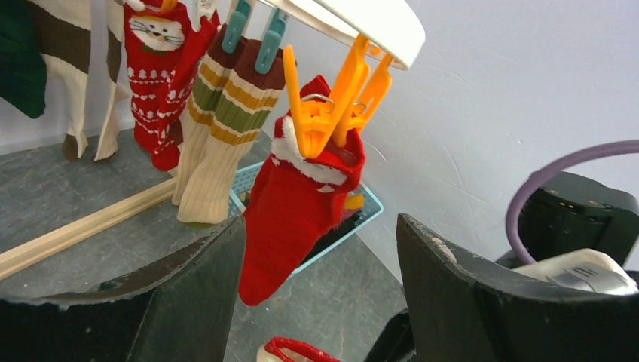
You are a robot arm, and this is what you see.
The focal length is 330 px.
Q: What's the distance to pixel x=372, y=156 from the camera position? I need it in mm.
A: 701
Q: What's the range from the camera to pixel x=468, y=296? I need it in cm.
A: 7.5
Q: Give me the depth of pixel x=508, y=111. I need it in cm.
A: 52.1
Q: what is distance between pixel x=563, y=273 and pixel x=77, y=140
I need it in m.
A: 0.608
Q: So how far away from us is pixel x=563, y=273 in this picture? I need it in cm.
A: 16.5
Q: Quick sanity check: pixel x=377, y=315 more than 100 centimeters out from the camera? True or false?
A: False.
